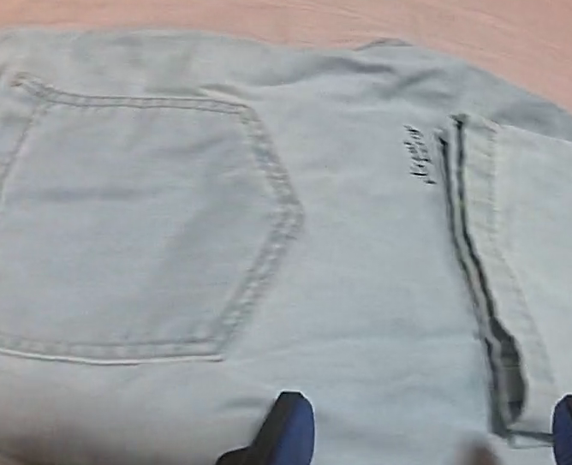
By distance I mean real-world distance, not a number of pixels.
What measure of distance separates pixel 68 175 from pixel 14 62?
0.225ft

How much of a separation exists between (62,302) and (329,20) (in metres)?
0.222

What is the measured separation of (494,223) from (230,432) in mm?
125

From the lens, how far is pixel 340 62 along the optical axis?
0.223m

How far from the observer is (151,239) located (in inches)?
6.14

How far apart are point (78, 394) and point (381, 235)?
0.354ft

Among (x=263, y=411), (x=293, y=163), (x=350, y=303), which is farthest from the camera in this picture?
(x=293, y=163)

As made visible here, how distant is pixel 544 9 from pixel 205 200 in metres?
0.367

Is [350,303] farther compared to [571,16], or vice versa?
[571,16]

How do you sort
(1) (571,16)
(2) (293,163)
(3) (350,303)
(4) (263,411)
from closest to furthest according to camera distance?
(4) (263,411) < (3) (350,303) < (2) (293,163) < (1) (571,16)

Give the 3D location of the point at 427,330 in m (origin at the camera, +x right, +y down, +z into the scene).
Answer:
(0.042, 0.030, 0.155)

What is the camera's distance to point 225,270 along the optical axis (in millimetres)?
154

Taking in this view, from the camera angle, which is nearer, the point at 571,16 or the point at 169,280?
the point at 169,280

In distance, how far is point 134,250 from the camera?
0.152 m

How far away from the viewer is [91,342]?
0.436 feet

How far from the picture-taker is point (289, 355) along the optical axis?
0.463 ft

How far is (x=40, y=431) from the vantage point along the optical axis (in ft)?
0.385

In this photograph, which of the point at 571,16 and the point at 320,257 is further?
the point at 571,16

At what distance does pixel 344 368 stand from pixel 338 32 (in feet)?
0.672

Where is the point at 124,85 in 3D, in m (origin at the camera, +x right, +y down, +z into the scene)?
(-0.065, -0.056, 0.193)

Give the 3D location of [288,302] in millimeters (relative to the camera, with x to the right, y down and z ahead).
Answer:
(1, 20, 151)

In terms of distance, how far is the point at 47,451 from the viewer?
0.379 feet

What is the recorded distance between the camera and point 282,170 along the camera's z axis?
183mm
